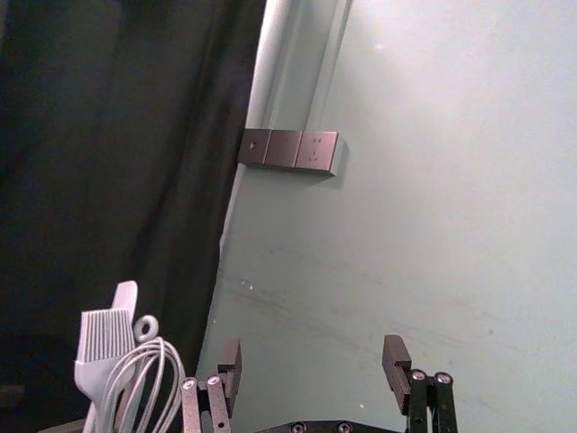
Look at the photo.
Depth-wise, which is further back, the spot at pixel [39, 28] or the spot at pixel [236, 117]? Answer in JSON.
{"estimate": "spot at pixel [236, 117]"}
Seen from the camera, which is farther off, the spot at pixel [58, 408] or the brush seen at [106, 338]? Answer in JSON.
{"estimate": "spot at pixel [58, 408]"}
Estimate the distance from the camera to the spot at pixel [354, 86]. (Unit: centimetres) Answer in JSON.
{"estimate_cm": 78.1}
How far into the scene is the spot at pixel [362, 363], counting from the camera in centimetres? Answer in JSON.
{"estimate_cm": 68.8}
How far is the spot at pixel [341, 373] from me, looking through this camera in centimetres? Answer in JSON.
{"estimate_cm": 70.8}
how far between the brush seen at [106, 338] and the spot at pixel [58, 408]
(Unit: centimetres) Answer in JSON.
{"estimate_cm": 44.4}
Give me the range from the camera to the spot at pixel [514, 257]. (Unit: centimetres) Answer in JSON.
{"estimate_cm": 58.2}
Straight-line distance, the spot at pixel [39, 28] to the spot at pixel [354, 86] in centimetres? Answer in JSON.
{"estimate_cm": 61.3}
